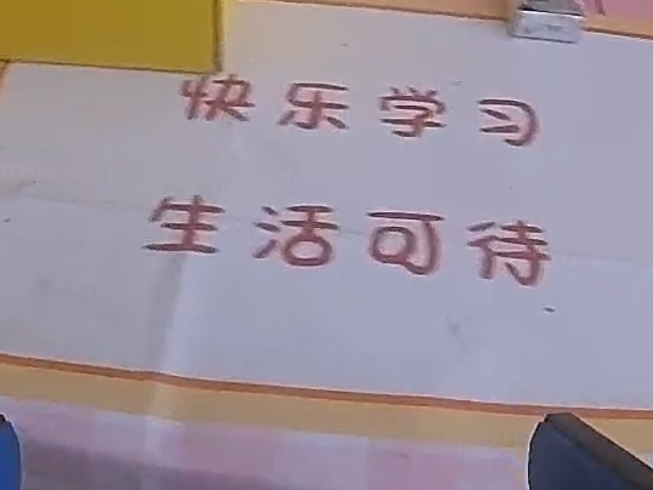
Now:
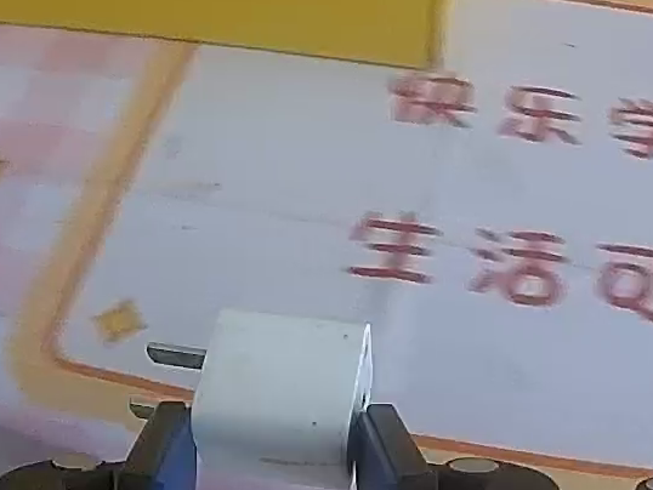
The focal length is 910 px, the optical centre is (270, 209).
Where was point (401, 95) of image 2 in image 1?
[190, 96]
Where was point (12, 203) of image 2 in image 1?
out of view
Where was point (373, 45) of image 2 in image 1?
[164, 54]
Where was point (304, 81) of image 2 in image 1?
[105, 90]
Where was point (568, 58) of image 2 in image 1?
[341, 56]
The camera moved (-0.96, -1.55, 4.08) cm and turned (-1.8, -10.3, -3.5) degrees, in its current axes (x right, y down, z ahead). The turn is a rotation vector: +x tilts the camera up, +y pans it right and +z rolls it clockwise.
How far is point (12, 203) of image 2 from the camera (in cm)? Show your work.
Match in image 1: out of view, so can't triangulate
Estimated depth ≈ 29.3 cm
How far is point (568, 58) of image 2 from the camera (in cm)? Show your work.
Match in image 1: (341, 56)
Lens distortion: too large to triangulate
Estimated depth ≈ 31.2 cm
